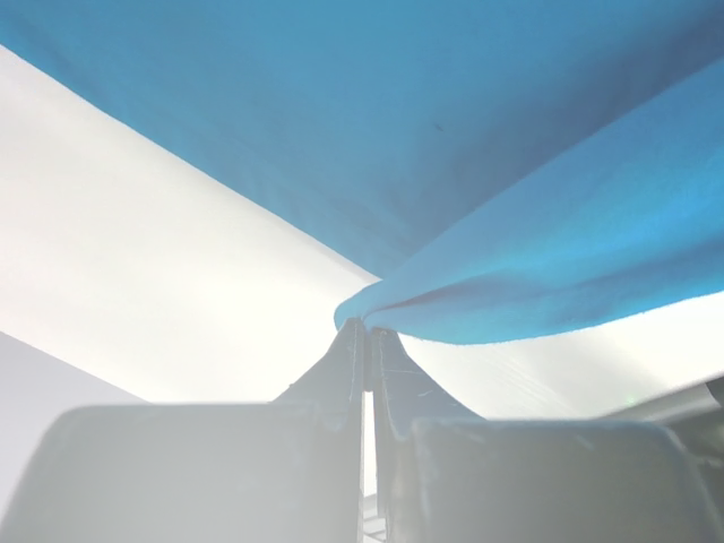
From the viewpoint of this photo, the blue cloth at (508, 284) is 17 cm away.
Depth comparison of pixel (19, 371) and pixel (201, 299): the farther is pixel (19, 371).
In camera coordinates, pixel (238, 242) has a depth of 22 cm.
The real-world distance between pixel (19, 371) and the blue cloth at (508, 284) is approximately 37 cm.
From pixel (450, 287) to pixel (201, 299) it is 15 cm.
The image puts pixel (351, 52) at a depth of 15 cm.
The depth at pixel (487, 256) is 15 cm.
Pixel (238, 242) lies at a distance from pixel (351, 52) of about 11 cm.
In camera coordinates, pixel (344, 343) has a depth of 12 cm.
